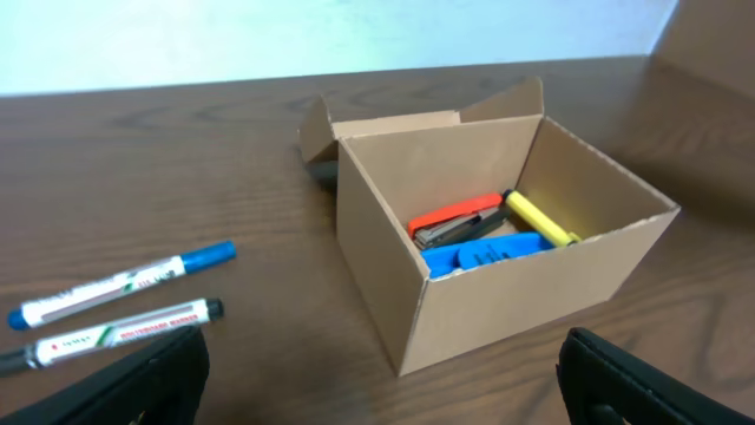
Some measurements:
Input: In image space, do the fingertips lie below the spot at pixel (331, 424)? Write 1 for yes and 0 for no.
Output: 0
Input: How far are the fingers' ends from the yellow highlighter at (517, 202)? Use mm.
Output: 288 mm
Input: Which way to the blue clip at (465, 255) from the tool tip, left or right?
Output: Right
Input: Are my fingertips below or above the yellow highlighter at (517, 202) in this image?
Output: Below
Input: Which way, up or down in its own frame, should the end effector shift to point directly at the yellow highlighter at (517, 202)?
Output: Down
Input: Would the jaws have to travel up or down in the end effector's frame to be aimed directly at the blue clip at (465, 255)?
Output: Down
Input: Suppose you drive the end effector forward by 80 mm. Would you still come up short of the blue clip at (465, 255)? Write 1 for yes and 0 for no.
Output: 1
